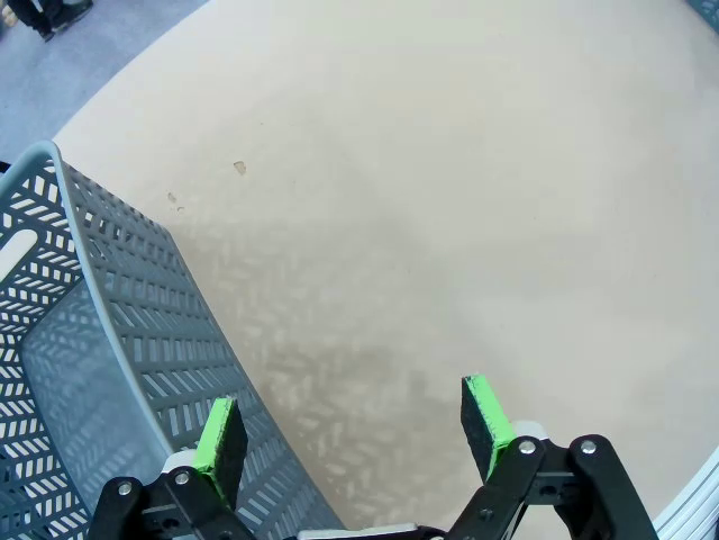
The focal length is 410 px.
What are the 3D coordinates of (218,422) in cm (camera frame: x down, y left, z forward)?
(4.6, 4.3, 11.5)

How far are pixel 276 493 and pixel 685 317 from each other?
0.974 ft

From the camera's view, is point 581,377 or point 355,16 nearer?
point 581,377

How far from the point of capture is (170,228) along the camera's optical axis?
279 mm

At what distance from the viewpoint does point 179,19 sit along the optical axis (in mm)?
1395

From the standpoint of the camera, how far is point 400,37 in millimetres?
282

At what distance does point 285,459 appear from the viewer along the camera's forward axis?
0.229m

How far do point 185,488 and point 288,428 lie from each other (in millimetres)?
170

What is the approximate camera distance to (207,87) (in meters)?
0.295

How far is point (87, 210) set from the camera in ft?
0.532

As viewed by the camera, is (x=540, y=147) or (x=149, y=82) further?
(x=149, y=82)

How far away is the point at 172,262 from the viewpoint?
0.248 m

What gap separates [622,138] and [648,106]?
51 millimetres

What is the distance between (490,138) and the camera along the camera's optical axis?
26.2cm

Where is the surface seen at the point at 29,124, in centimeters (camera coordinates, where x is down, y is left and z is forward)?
(-73.4, 162.6, 143.6)

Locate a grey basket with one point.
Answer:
(101, 338)

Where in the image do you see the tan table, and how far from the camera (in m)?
[426, 192], 0.262 m

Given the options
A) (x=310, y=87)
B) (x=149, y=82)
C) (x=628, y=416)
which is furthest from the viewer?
(x=149, y=82)

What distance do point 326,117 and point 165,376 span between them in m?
0.205
